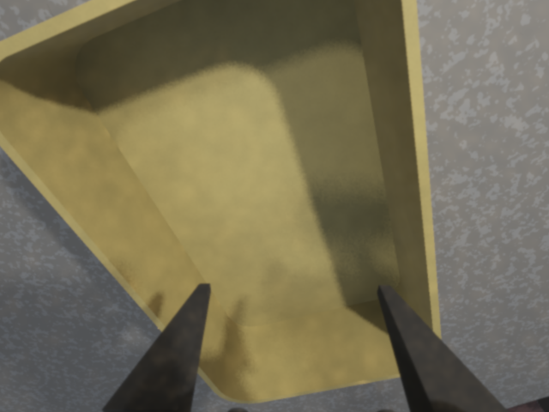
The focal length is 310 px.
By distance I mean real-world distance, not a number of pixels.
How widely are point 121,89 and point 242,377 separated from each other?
24.9 centimetres

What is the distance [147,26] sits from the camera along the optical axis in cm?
17.2

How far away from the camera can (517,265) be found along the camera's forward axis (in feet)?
0.938

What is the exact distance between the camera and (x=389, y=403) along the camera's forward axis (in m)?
0.424

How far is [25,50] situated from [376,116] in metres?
0.177

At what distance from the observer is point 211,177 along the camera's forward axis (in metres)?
0.225

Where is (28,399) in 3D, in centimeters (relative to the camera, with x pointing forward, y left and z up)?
(40.0, 31.6, -24.8)

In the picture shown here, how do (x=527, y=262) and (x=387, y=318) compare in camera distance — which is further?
(x=527, y=262)

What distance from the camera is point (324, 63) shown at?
185mm

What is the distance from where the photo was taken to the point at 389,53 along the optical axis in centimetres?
13.8

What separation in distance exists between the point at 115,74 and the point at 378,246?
0.230 m

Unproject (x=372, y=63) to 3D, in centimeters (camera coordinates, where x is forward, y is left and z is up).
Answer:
(16.8, -5.3, 7.7)

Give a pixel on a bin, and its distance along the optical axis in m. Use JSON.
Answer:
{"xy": [238, 160], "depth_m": 0.218}

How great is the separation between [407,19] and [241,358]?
0.940 feet

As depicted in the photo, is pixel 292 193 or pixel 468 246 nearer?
pixel 292 193

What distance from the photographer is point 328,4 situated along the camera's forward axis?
16.8 centimetres

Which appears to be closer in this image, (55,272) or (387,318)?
(387,318)

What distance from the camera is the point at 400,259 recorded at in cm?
25.9
